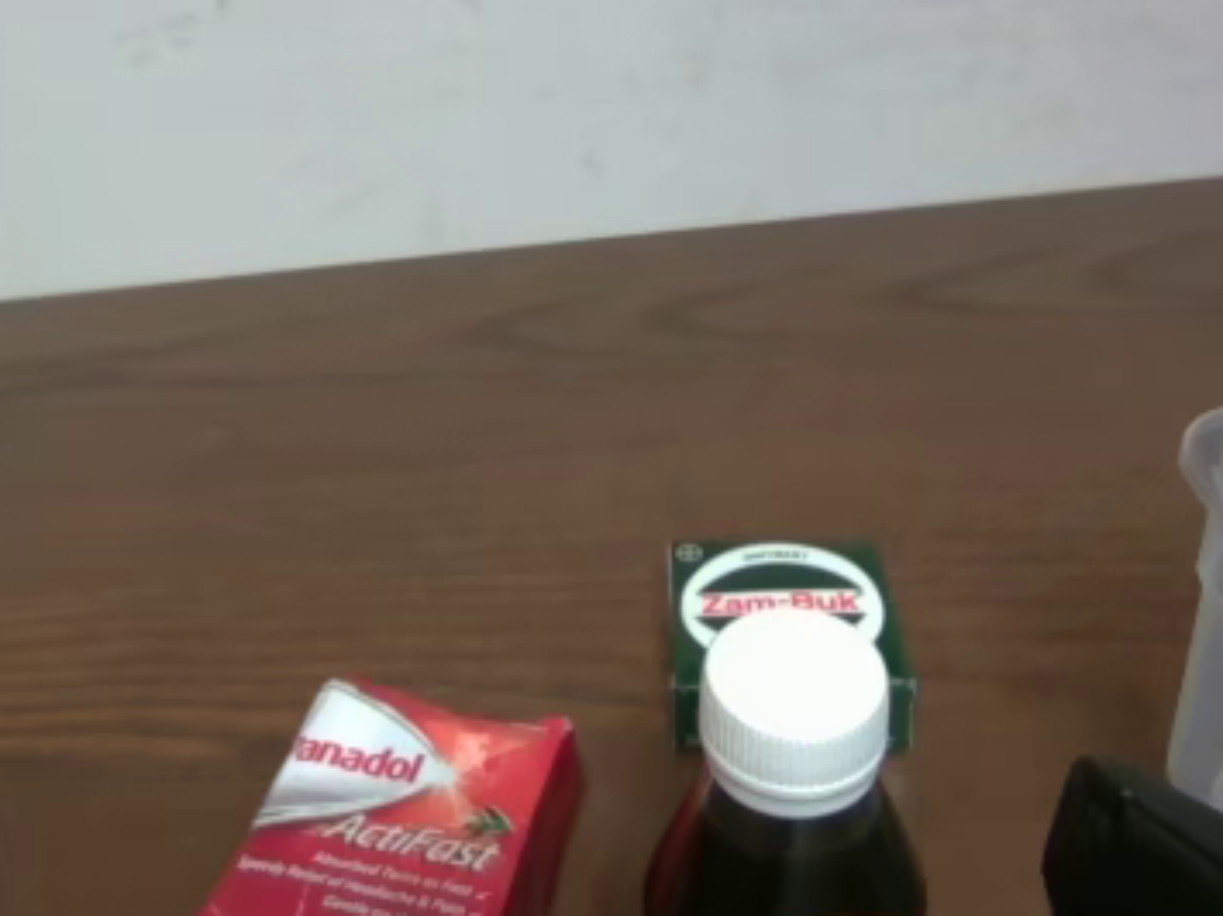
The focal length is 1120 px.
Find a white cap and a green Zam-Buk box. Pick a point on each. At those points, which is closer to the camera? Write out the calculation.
White cap: pixel (794, 700), depth ~ 17.7 cm
Green Zam-Buk box: pixel (732, 576), depth ~ 32.9 cm
Compare the depths: 17.7 < 32.9
Closer to the camera: white cap
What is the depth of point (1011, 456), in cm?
40.7
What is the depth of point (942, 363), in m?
0.465
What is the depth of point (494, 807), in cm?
25.9
